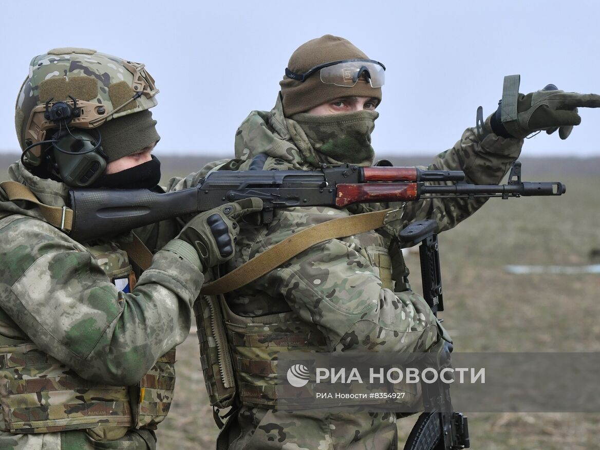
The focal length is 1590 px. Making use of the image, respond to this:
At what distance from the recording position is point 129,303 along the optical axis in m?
6.85

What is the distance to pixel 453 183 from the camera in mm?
9890

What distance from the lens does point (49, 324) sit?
668cm

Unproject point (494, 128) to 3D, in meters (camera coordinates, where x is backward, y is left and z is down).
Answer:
(-9.14, -1.12, -0.55)

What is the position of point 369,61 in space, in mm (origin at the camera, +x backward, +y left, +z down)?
(-8289, -363, -854)

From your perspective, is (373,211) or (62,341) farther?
(373,211)

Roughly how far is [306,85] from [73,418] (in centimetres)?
224

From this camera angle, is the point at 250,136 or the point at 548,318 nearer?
the point at 250,136

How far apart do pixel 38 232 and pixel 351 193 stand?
6.17 feet

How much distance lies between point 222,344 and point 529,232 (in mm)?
37277

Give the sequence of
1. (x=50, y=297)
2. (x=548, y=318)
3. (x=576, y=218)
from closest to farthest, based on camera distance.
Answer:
(x=50, y=297) → (x=548, y=318) → (x=576, y=218)

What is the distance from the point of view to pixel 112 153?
7618mm

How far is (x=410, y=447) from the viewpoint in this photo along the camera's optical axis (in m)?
7.97

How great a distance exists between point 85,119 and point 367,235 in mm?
1747

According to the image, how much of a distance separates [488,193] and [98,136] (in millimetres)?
2170

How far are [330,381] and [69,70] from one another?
6.51ft

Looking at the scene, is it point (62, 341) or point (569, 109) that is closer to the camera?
point (62, 341)

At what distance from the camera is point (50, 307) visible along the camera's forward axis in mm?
6676

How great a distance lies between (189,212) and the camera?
788 centimetres

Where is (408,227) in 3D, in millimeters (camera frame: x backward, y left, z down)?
(-8376, -573, 12)

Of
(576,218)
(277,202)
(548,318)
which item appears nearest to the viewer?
(277,202)

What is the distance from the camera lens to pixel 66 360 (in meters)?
6.78

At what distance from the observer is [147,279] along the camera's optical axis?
7.01 m
